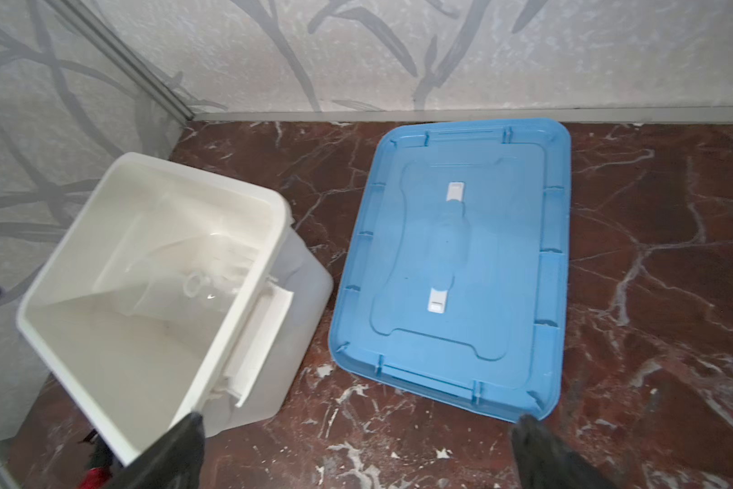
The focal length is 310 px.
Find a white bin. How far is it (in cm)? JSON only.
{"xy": [171, 226], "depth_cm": 49.8}
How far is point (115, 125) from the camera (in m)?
0.658
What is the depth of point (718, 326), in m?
0.272
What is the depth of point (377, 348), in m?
0.368
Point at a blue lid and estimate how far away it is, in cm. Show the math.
Location: (448, 319)
Endpoints: (441, 401), (464, 122)
Size in pixels = √((464 - 441)² + (401 - 122)²) = 280 px
Actual size ≈ 34.0 cm
Depth = focal length × actual size / size in pixels = 310 × 34.0 / 280 = 37.6 cm
